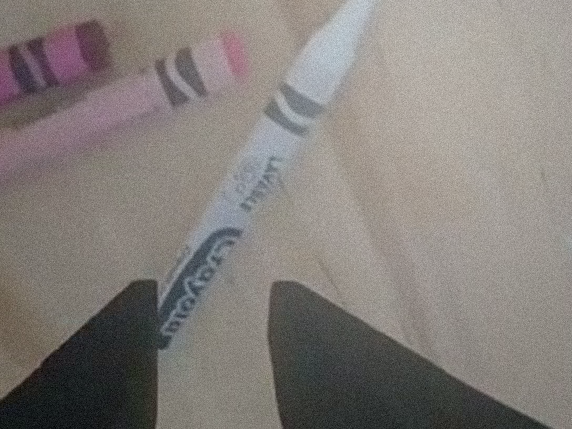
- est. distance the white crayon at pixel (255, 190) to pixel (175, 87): 2 cm
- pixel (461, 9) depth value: 12 cm
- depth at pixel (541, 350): 15 cm
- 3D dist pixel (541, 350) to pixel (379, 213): 4 cm
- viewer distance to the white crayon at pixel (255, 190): 12 cm
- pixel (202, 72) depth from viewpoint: 11 cm
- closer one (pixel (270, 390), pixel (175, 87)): pixel (175, 87)
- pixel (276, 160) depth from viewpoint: 12 cm
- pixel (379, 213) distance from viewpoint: 13 cm
